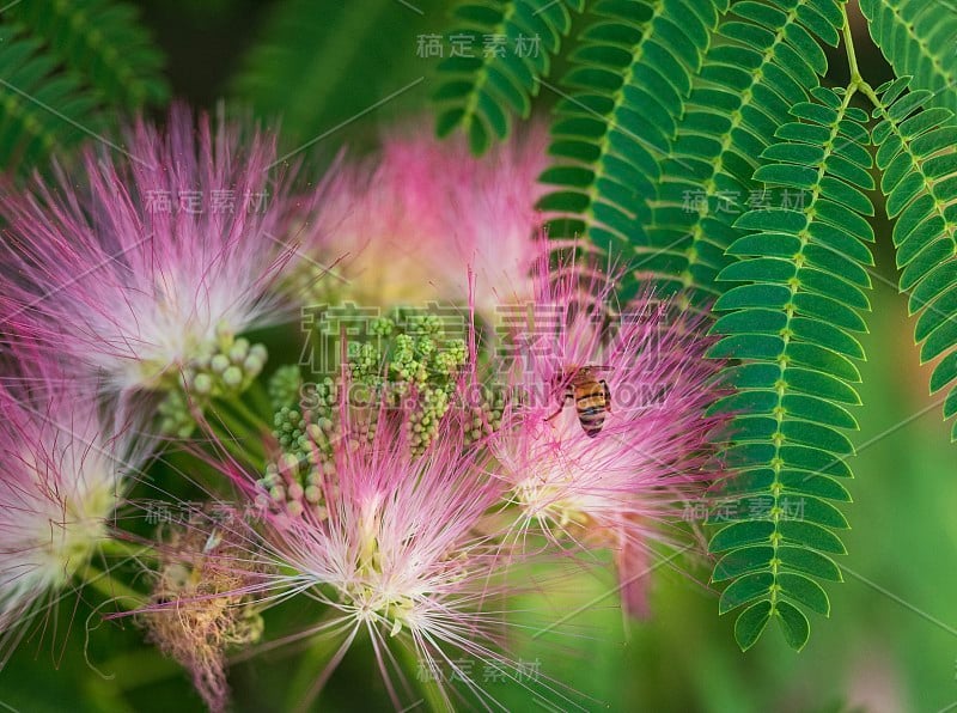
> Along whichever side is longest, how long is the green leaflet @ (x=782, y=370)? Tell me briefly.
Roughly 10.4 centimetres at its longest.
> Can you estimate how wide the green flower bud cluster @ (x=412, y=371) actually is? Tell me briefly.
Around 2.2 centimetres, I'd say.
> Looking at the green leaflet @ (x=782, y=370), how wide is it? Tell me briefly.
Somewhere near 2.7 centimetres.
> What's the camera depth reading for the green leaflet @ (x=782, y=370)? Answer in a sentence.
I'd say 21.3 centimetres.
